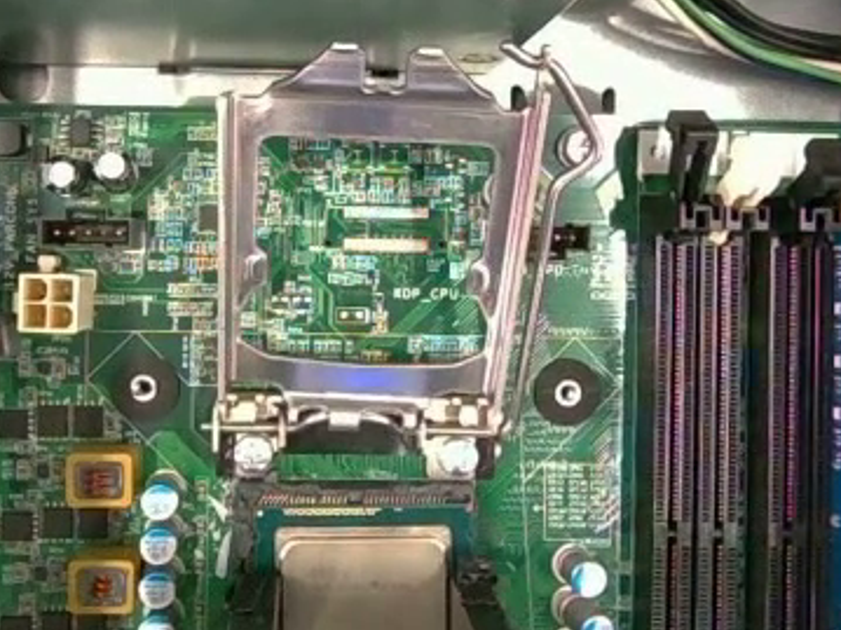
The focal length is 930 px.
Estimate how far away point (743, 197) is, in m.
0.153
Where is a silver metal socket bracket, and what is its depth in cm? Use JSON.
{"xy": [275, 394], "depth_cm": 16.0}
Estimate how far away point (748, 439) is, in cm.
16.6
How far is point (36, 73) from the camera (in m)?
0.168
